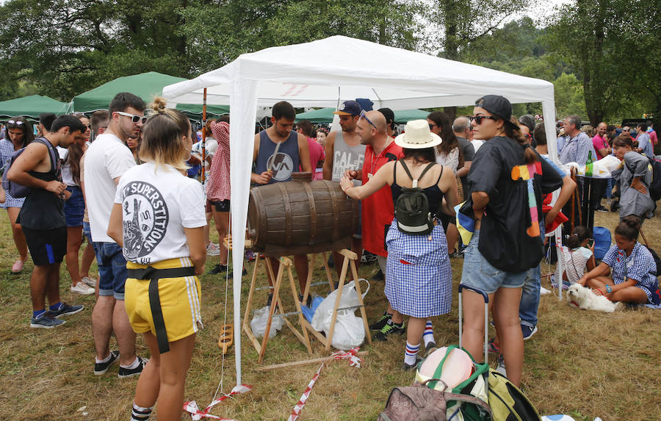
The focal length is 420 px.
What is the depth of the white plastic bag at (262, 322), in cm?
369.7
